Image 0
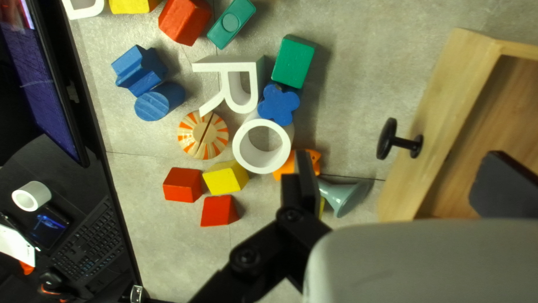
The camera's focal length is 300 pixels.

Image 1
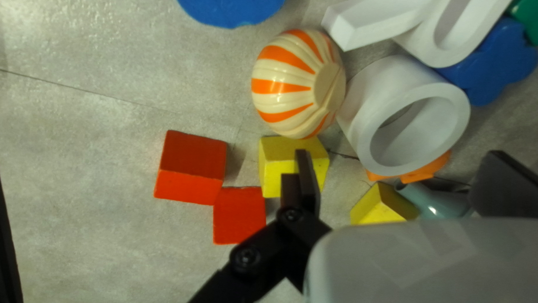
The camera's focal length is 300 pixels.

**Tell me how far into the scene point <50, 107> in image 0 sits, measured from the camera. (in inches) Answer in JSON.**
{"estimate_in": 15.9}

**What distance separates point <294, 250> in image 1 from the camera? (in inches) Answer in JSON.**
{"estimate_in": 4.0}

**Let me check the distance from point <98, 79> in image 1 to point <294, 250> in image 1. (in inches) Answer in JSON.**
{"estimate_in": 5.7}

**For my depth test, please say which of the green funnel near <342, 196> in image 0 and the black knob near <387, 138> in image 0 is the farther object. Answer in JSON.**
{"estimate": "green funnel"}

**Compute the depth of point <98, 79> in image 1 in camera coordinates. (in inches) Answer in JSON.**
{"estimate_in": 6.6}

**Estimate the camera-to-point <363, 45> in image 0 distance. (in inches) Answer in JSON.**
{"estimate_in": 11.5}

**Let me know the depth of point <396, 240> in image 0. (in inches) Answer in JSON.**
{"estimate_in": 3.0}

